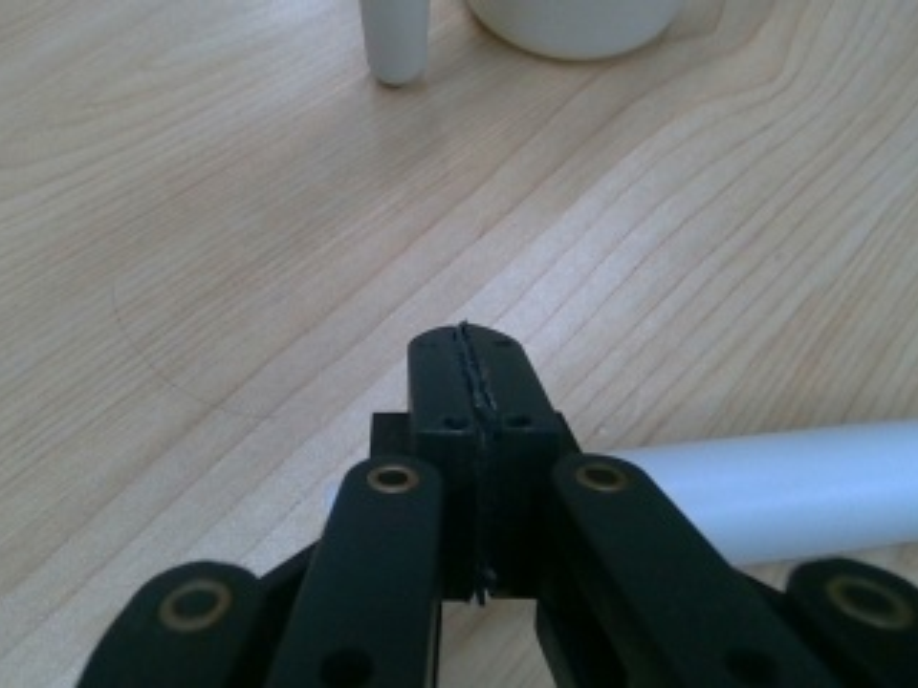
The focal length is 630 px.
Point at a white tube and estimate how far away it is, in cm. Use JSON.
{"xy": [391, 64], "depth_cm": 17.5}
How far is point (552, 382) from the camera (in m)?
0.149
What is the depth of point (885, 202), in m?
0.168
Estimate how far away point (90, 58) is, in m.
0.191
